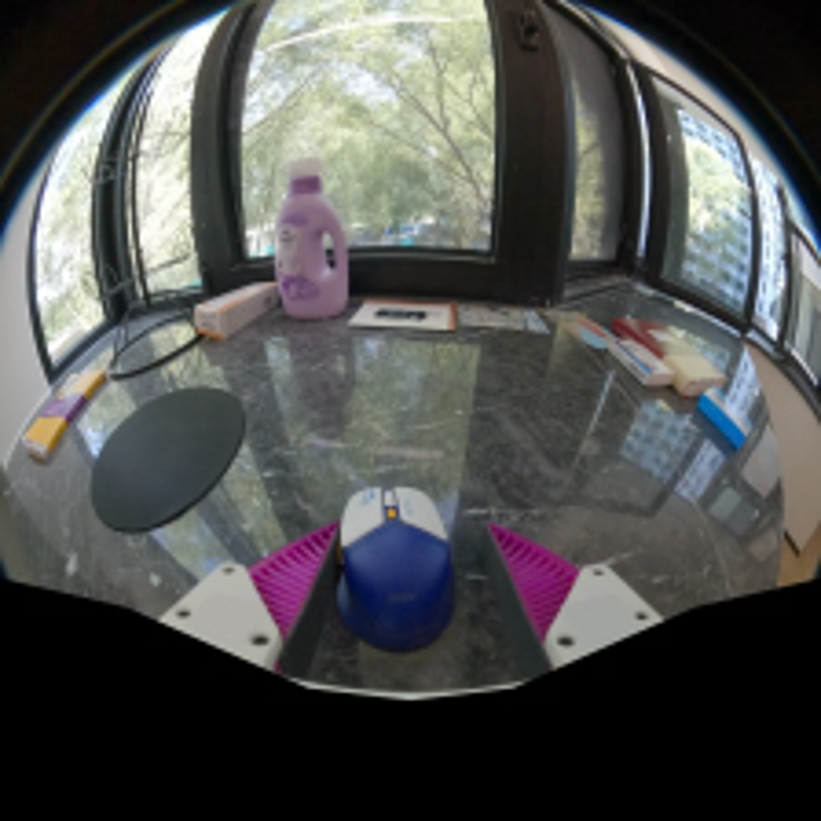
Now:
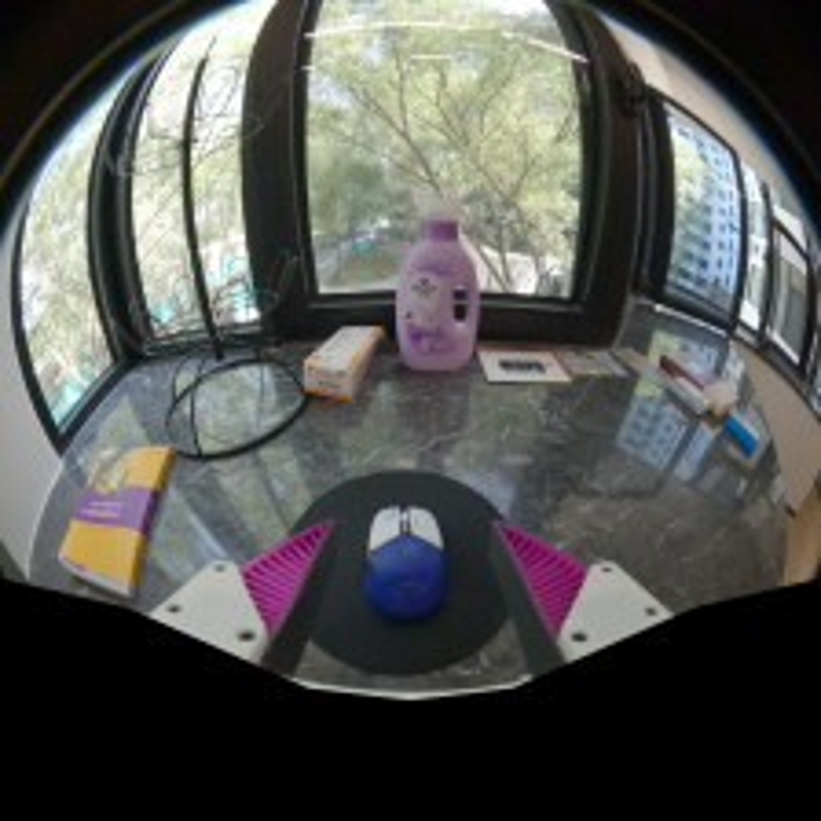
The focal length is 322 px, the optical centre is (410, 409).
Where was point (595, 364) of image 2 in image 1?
[505, 319]
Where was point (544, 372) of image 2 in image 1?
[423, 319]
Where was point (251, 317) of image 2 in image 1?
[199, 280]
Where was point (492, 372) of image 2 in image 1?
[361, 318]
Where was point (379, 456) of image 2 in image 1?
[205, 377]
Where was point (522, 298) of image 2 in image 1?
[426, 251]
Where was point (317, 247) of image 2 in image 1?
[246, 218]
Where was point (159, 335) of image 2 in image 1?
[140, 297]
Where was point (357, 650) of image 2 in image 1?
[103, 498]
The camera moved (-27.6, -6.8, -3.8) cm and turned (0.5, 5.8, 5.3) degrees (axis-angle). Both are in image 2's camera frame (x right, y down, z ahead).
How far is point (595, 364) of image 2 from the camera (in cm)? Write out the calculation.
Match in image 1: (505, 319)
Lens distortion: too large to triangulate
Depth ≈ 55.8 cm
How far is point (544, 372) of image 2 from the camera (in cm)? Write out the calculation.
Match in image 1: (423, 319)
Lens distortion: too large to triangulate
Depth ≈ 52.5 cm
